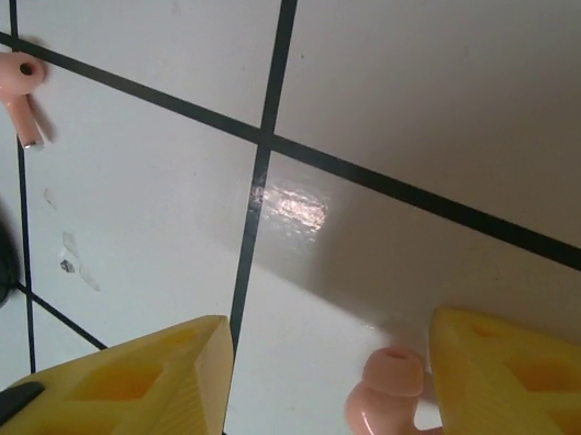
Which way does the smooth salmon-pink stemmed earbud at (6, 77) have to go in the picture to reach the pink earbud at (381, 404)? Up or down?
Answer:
down
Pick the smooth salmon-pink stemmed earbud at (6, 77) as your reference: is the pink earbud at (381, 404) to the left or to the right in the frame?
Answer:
right
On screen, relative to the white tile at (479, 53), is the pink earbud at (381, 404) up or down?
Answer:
down
